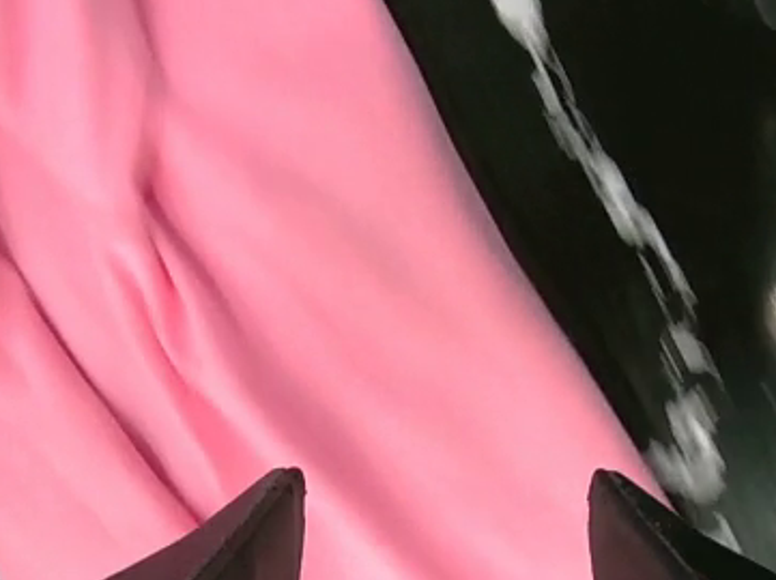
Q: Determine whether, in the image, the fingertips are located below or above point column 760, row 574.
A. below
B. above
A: B.
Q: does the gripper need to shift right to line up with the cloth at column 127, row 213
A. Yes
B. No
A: B.
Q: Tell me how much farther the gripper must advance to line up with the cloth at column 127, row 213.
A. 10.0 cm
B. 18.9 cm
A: A.
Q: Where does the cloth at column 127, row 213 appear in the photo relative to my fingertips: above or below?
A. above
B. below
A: A.
